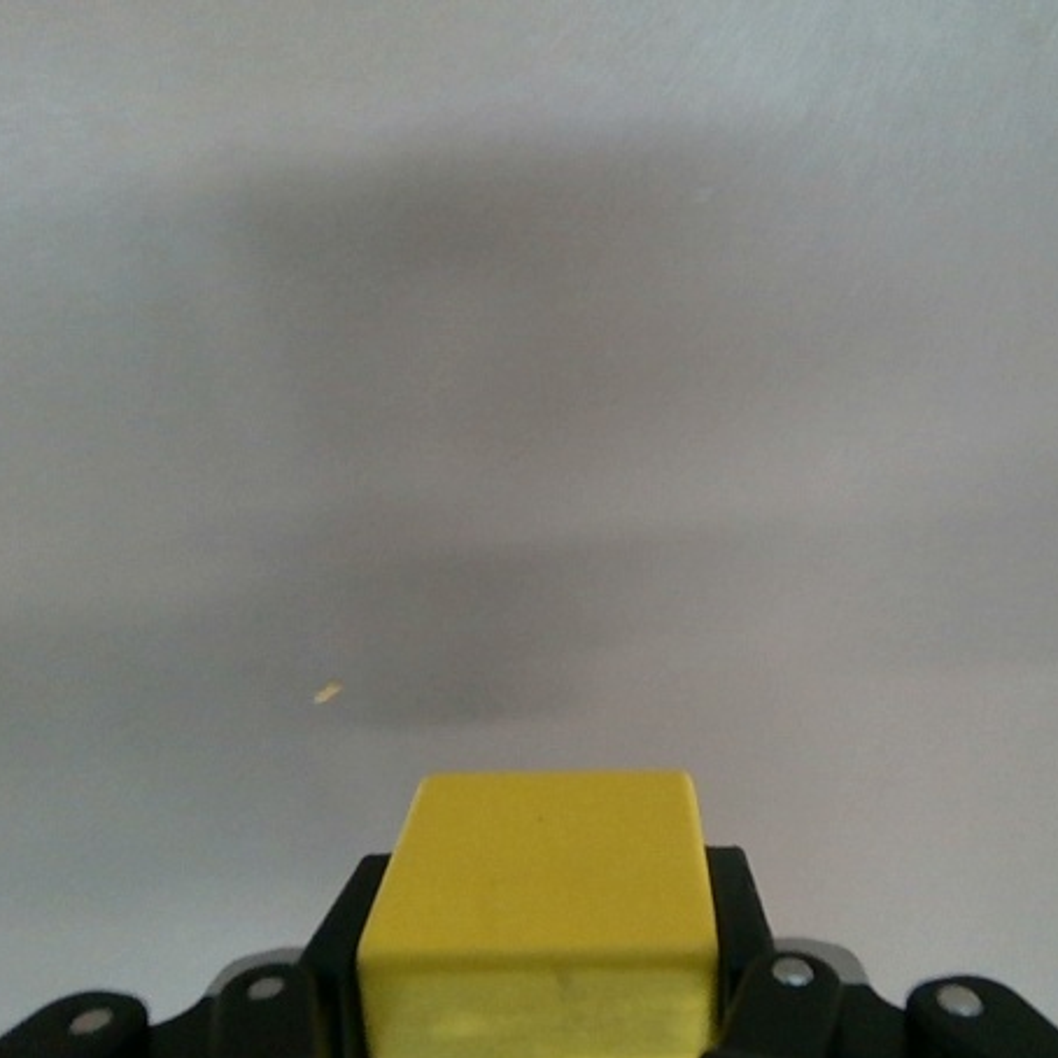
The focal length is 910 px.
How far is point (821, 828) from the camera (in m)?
0.322
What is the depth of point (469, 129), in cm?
22.7
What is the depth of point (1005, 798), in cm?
31.1
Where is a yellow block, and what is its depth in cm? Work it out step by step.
Pixel: (537, 954)
Edge pixels: (360, 944), (716, 944)
Size in the image = 716 - 360 = 356 px
Real size: about 4.7 cm
Depth = focal length * real size / size in the image = 910 * 4.7 / 356 = 12.0 cm
